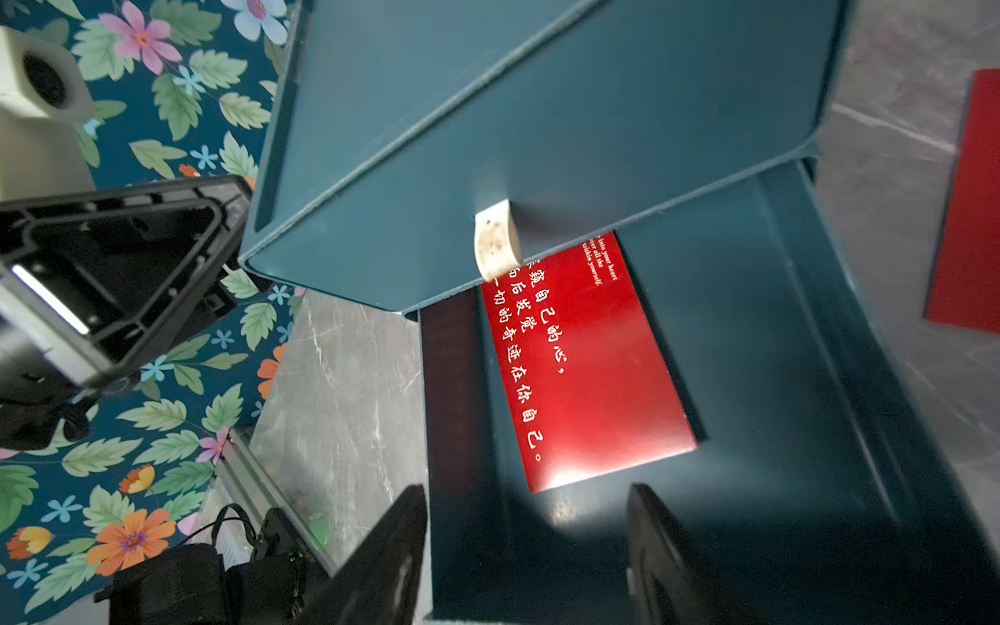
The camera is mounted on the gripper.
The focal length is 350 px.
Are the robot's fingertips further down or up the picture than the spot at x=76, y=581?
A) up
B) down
A)
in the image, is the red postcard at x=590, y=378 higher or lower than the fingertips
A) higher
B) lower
A)
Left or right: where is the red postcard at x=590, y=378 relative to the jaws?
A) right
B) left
A)
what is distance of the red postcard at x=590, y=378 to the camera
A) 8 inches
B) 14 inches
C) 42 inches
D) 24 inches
A)
